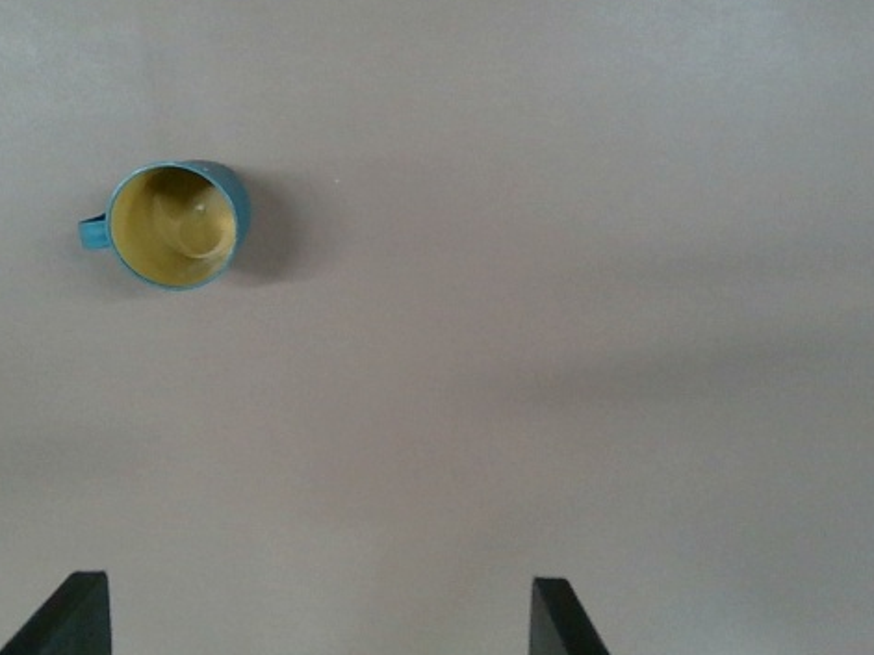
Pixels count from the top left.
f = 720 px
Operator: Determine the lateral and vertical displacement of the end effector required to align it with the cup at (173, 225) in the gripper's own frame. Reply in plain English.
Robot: The alignment correction needed for the cup at (173, 225) in the end effector's frame is 138 mm to the left and 95 mm up.
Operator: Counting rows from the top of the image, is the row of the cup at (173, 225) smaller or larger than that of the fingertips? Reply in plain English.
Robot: The row number is smaller for the cup at (173, 225).
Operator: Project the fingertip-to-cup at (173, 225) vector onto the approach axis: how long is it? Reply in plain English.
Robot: The approach-axis offset between the TCP and the cup at (173, 225) is 397 mm.
